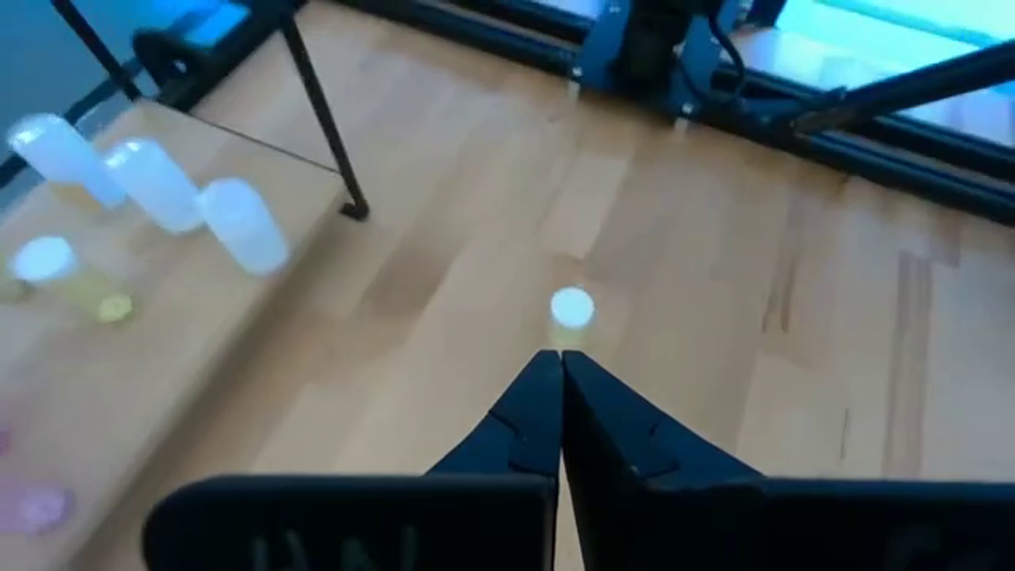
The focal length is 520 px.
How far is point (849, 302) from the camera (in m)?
0.398
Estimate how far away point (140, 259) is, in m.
0.338
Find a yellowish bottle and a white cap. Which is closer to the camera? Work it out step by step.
Yellowish bottle: pixel (48, 267), depth ≈ 26.5 cm
White cap: pixel (573, 308), depth ≈ 31.8 cm
Comparison: 26.5 < 31.8
Closer: yellowish bottle
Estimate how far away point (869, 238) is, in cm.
42.8
